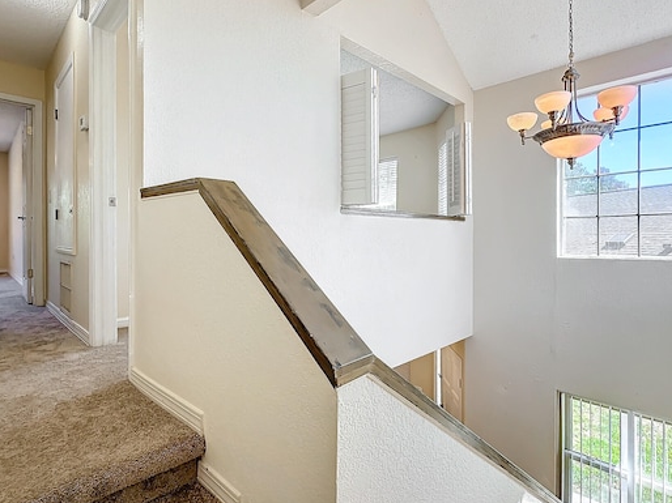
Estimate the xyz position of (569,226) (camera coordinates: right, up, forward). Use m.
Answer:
(2.19, 0.24, 3.28)

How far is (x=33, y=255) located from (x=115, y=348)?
2158 millimetres

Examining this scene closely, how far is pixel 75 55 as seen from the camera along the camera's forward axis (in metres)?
2.50

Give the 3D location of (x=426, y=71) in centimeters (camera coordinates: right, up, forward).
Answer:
(83, 164, 317)

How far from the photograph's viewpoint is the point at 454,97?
11.6 ft

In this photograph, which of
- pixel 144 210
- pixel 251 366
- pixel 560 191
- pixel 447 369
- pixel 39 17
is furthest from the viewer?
pixel 447 369

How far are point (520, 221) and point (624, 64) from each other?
5.05ft

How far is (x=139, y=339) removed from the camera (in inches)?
65.1

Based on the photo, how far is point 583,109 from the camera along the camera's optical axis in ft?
10.8

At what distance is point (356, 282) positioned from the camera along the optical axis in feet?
8.61

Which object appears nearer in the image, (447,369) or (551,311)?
(551,311)

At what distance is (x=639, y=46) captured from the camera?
9.20 feet

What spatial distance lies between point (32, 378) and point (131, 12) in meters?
1.75

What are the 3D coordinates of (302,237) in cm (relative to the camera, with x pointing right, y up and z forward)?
(-20, 10, 227)

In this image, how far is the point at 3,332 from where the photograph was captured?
2624 mm

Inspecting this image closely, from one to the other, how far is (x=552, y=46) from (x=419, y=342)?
2.88m

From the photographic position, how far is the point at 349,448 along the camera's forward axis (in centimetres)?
76

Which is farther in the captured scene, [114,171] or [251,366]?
[114,171]

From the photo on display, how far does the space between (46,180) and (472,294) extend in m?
4.31

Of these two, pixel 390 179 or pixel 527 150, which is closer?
pixel 527 150

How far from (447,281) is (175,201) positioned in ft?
9.22

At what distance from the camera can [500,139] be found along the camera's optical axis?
3612 millimetres

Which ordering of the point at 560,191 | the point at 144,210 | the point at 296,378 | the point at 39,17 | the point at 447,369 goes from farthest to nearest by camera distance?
1. the point at 447,369
2. the point at 560,191
3. the point at 39,17
4. the point at 144,210
5. the point at 296,378
